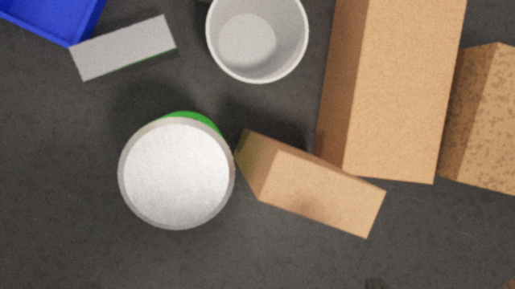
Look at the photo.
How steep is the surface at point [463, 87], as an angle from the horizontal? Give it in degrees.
90 deg

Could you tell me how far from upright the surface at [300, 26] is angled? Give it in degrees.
4 deg

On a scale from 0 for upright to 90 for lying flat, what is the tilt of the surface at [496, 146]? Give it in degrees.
90 deg

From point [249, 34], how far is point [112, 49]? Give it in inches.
4.6in

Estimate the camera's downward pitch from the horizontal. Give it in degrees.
79 deg

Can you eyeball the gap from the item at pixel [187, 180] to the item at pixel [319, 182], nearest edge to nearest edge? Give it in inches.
0.4in

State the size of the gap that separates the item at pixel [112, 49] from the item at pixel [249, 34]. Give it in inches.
0.9in

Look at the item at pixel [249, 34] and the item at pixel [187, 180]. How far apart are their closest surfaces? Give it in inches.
1.4in

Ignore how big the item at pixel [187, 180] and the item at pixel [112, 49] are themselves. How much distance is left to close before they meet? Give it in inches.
1.7in

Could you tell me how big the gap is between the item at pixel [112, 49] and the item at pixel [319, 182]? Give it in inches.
3.2in

